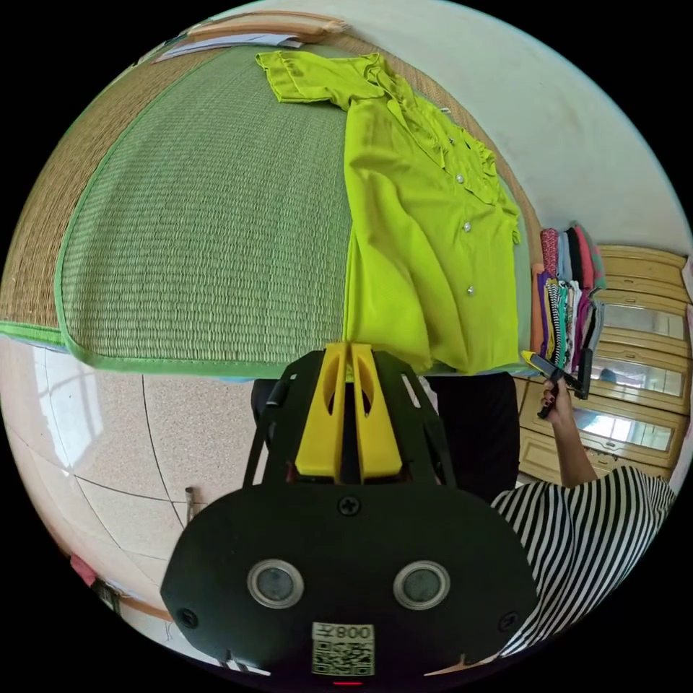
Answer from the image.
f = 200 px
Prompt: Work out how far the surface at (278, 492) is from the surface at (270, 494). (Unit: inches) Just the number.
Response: 0.1

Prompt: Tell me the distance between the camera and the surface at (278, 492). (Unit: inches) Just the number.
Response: 1.9

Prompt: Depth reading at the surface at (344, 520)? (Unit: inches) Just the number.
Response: 1.7

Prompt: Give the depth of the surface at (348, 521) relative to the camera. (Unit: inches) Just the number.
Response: 1.7

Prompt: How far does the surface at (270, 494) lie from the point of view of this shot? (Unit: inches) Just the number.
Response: 1.9

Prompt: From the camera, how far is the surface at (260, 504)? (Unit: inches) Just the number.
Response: 1.8

